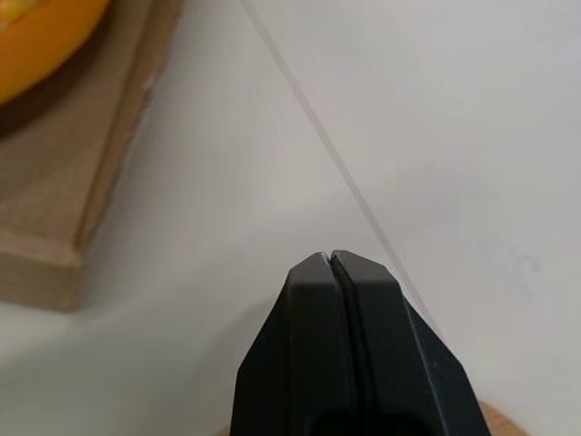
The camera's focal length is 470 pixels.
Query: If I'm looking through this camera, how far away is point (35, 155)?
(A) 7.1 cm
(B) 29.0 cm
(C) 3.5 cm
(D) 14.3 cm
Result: D
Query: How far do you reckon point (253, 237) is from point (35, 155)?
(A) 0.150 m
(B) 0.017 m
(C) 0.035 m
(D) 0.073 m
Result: D
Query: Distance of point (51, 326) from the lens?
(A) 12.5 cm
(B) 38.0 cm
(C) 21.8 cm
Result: A
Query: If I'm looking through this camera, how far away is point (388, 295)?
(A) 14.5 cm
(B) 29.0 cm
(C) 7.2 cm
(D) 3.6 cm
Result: C
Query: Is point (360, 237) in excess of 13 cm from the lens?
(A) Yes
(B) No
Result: A
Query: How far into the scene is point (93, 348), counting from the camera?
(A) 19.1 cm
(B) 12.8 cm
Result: B
